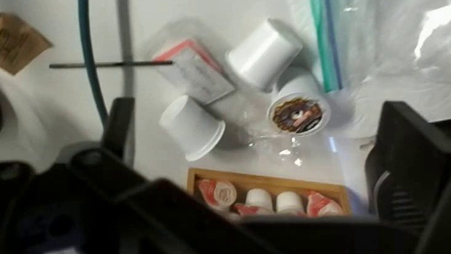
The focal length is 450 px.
Determine the physical width of the cup seen at x=195, y=130.
a. 0.039 m
b. 0.086 m
-> a
